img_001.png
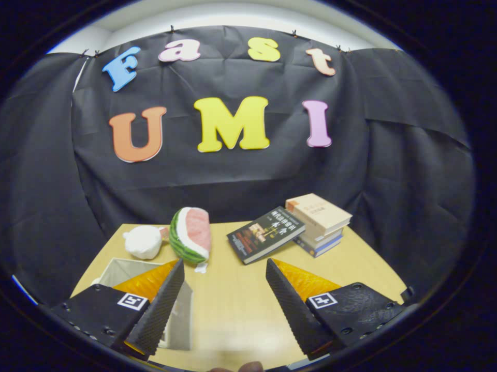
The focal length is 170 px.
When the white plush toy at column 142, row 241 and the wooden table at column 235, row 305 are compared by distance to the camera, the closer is the wooden table.
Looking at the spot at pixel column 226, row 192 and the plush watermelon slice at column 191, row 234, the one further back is the spot at pixel column 226, row 192.
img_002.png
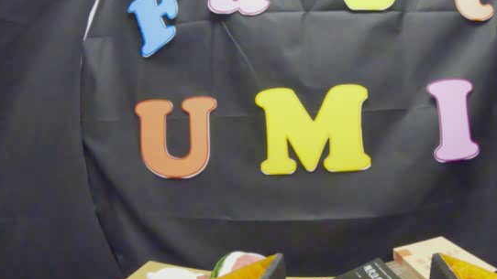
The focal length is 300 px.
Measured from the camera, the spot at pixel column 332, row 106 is 88.9cm away.
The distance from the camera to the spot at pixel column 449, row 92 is 77.0cm.
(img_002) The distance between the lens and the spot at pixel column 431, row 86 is 78.9cm.
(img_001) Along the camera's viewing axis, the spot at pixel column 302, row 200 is 72.0cm out.
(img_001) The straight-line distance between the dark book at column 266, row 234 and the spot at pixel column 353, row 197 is 81.4cm.
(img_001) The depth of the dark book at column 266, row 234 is 57.2cm.
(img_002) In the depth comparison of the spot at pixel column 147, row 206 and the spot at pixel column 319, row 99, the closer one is the spot at pixel column 319, row 99.
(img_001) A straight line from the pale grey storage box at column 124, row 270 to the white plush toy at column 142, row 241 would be 16.6cm long.
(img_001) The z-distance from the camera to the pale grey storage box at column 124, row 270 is 30.3cm.
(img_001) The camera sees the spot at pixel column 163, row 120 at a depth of 68.4cm.
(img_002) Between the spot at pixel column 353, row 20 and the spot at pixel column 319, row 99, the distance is 33.7cm.
